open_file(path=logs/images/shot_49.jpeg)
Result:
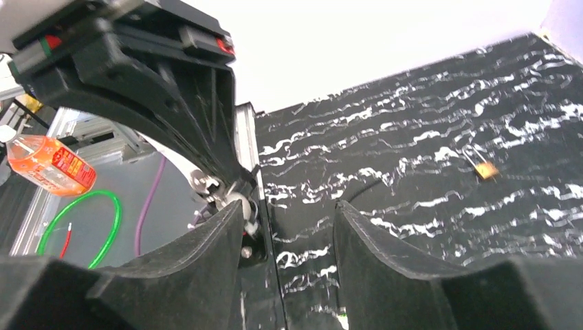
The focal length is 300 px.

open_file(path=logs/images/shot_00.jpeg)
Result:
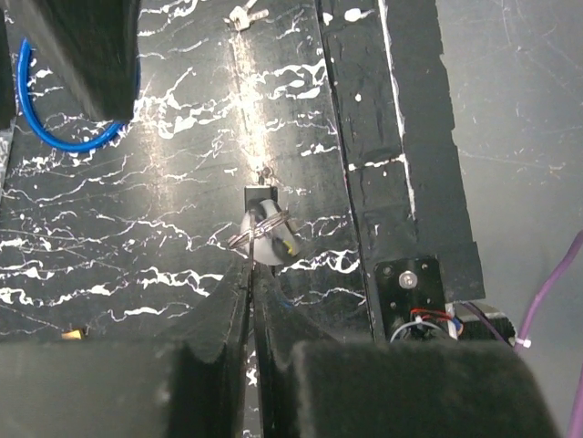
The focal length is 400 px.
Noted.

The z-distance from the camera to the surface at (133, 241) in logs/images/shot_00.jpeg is 50 centimeters.
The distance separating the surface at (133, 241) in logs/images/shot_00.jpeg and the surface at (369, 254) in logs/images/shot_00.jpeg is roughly 30 centimeters.
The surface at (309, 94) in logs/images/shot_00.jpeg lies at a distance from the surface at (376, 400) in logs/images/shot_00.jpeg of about 45 centimeters.
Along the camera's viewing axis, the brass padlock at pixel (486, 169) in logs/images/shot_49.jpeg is 52 centimeters out.
